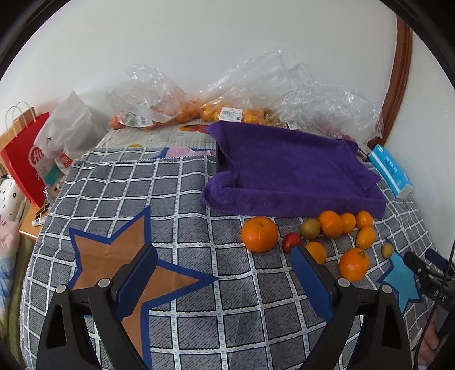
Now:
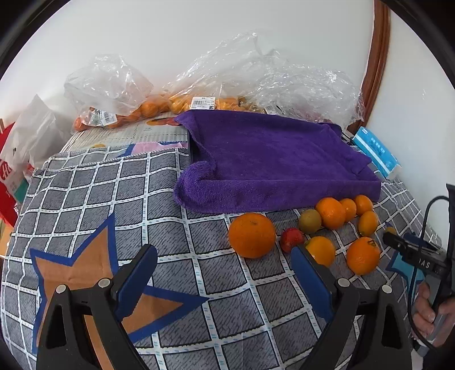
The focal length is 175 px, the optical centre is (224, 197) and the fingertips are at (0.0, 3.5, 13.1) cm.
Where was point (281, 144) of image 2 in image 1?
[297, 158]
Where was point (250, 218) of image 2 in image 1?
[259, 220]
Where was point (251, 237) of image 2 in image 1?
[258, 235]
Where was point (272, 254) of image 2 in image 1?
[274, 251]
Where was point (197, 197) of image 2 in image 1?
[220, 200]
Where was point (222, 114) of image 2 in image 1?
[248, 127]
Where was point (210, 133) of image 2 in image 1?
[235, 144]
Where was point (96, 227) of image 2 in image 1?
[134, 215]
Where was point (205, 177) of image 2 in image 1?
[228, 185]
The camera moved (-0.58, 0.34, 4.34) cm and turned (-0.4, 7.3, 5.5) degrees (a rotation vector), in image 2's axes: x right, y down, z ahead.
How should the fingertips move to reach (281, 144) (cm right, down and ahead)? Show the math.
Same point in image 1: (297, 158)
Lens distortion: too large to triangulate
Depth by eye: about 30.1 cm
Right of the camera: about 10.6 cm
Down from the camera: about -9.9 cm
Offset = (right, down, depth) - fingertips = (10.6, -9.9, 30.1) - (0.0, 3.5, 13.1) = (10.6, -13.4, 17.0) cm
Would closing now pinch that exact spot? no
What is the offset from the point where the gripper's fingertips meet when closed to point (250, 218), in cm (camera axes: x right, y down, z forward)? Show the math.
Same point in image 1: (259, 220)
Lens distortion: small
With the camera's turn undone = (259, 220) rotated by (0.4, -7.3, -5.5) degrees = (238, 216)
Parallax in x = 238 - 250 = -12 px
Pixels from centre = 238 - 224 = 14 px
Depth = (focal length * move right - pixels from centre * move ahead) / parallax = (175 * (-0.58) - 14 * 4.34) / (-12) = (-101.5 - 60.76) / (-12) = -162.26 / (-12) = 13.5 cm
Right of the camera = (x - centre x) * depth / focal length = (250 - 224) * 13.5 / 175 = 2.0 cm
Down from the camera = (y - centre y) * depth / focal length = (218 - 197) * 13.5 / 175 = 1.6 cm
Offset = (right, down, depth) - fingertips = (2.0, 1.6, 13.5) - (0.0, 3.5, 13.1) = (2.0, -1.9, 0.4) cm
Would closing now pinch that exact spot? maybe
